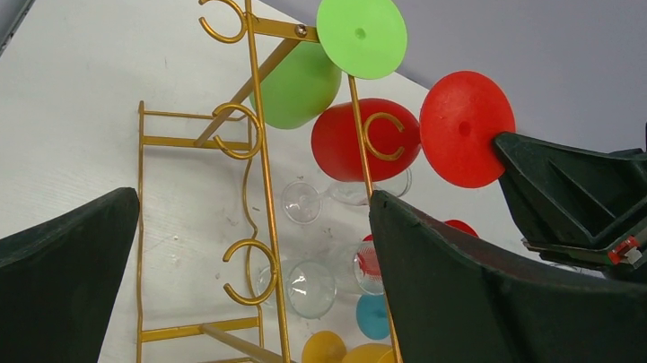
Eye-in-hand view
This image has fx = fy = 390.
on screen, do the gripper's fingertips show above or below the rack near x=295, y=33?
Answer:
In the picture, the gripper's fingertips are below the rack near x=295, y=33.
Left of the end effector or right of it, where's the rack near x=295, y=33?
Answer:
For the rack near x=295, y=33, it's right.
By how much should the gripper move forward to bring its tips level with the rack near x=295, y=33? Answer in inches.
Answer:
6.0 in or so.
